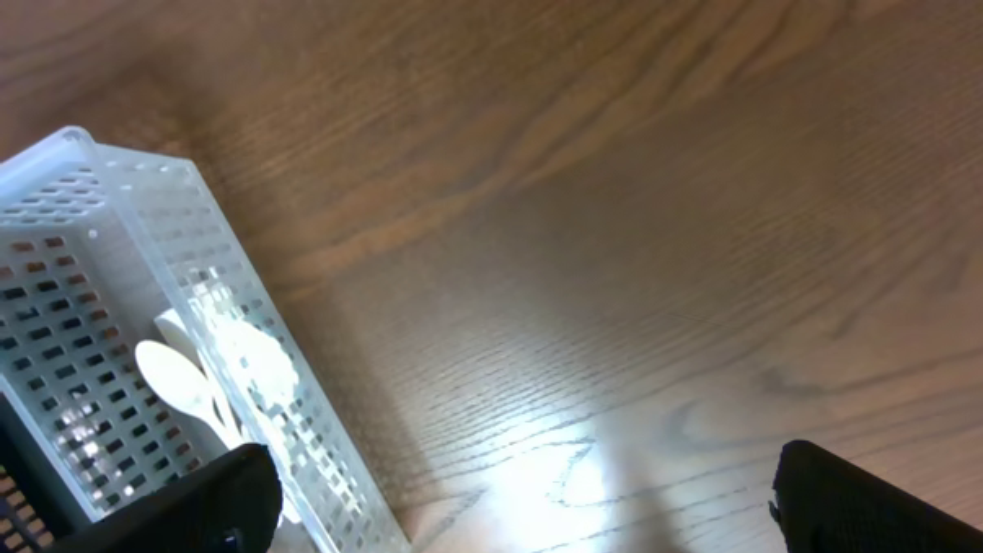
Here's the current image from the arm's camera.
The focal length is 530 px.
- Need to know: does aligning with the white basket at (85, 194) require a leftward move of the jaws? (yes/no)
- yes
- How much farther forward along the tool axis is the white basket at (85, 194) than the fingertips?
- 9.6 in
